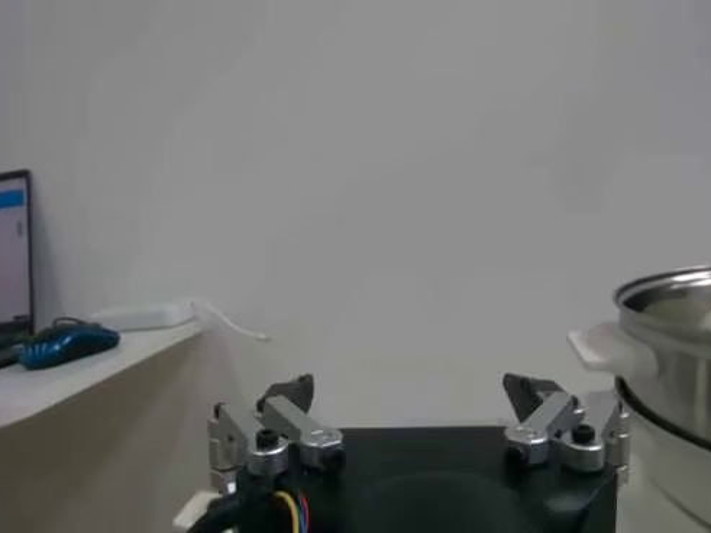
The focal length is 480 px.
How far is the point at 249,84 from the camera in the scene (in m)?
0.682

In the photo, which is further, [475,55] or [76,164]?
[76,164]

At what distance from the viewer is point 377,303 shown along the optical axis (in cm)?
67.7

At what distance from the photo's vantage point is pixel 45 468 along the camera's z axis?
0.789m

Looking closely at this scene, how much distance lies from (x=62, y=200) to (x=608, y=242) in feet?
2.595

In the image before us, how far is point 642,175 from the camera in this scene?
1.993ft

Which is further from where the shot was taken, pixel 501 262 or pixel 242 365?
pixel 242 365

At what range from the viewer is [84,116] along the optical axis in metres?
0.726

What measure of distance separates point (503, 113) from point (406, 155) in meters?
0.140

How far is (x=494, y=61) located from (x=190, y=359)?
0.607 m

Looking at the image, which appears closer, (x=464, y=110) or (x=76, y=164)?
(x=464, y=110)

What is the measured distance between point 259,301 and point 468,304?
300 mm

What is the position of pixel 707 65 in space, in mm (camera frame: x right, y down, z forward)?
(449, -256, 585)

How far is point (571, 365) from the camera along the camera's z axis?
2.093 feet

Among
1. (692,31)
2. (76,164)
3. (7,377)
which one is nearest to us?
(7,377)

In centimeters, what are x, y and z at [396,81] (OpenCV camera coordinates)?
(5.6, -25.0, 64.9)

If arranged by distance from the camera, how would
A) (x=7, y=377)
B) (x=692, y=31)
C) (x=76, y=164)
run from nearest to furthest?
(x=7, y=377) < (x=692, y=31) < (x=76, y=164)

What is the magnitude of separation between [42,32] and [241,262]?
17.70 inches

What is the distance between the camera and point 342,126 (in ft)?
2.184

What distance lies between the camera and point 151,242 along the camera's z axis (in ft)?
2.373

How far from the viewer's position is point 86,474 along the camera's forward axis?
77.8cm

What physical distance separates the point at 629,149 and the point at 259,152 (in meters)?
0.500

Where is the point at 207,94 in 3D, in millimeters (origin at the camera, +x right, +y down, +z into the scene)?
(-209, -244, 693)
